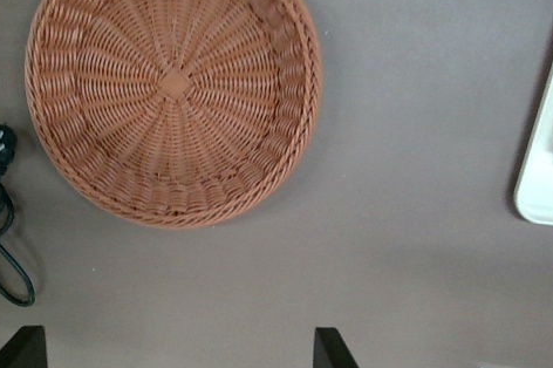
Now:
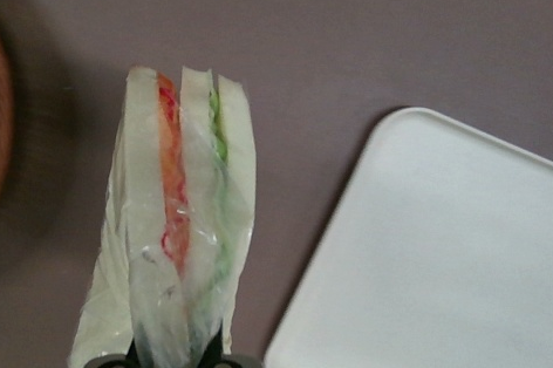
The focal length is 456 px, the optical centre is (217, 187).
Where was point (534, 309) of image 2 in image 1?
out of view
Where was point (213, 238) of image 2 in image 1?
out of view
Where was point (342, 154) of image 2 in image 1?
[550, 28]
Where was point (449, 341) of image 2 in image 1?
out of view
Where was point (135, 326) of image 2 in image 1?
moved
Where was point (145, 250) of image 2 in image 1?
out of view
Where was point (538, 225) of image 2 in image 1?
out of view
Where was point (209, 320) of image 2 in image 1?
moved
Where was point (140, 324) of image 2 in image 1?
moved
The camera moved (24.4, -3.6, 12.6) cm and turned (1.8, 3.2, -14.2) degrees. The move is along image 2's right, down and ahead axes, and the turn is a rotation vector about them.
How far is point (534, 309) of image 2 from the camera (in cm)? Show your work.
Same point in image 1: out of view, so can't triangulate
Depth ≈ 37.6 cm
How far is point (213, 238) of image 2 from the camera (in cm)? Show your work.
Same point in image 1: out of view, so can't triangulate
Depth ≈ 14.9 cm
